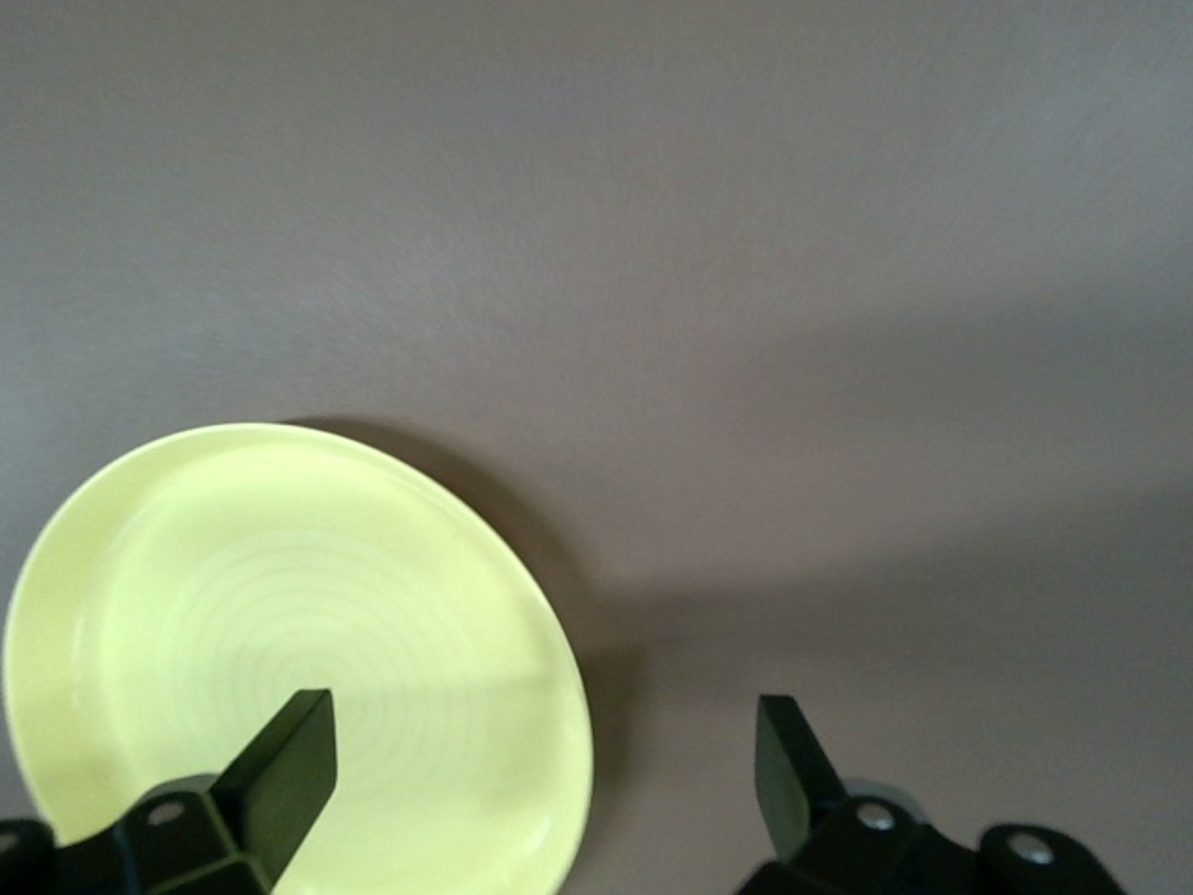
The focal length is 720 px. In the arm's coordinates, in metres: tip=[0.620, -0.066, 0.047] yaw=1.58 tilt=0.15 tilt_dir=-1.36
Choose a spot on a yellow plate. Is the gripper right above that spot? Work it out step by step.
Yellow plate: at (237, 567)
Going straight down, the gripper lands at: (588, 626)
Offset right in the image ≈ -0.106 m
Offset up in the image ≈ 0.017 m
Image right, in the arm's axes = (cos(yaw), sin(yaw)) = (cos(1.58), sin(1.58)) = (-0.009, 1.000)
Image up, in the arm's axes = (-sin(yaw), cos(yaw)) = (-1.000, -0.009)
Move = offset right × image right + offset up × image up = -0.106 × (-0.009, 1.000) + 0.017 × (-1.000, -0.009) = (-0.016, -0.106) m
Goal = tip + move = (0.620, -0.066) + (-0.016, -0.106) = (0.604, -0.172) m
Length of the move = √((-0.016)² + (-0.106)²) = 0.107 m
Lined up (within 0.02 m)? 0.107 ≥ 0.02, so no
